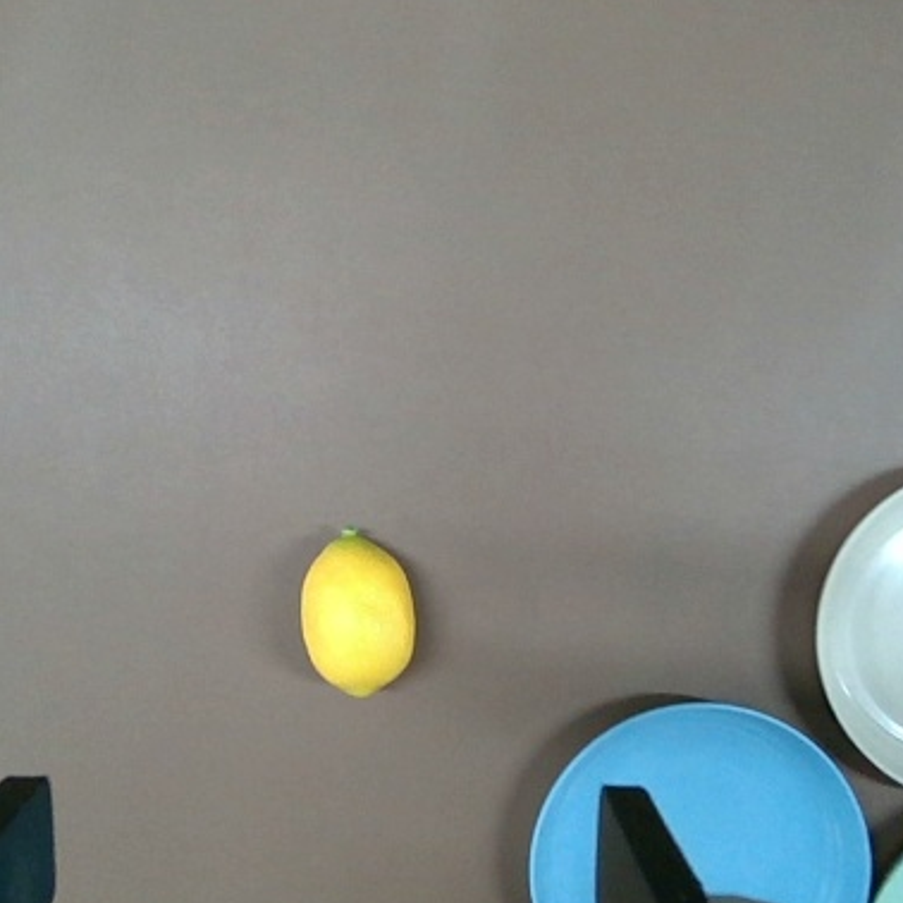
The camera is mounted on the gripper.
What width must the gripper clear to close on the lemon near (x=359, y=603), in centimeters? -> Around 7.4 centimeters, I'd say.
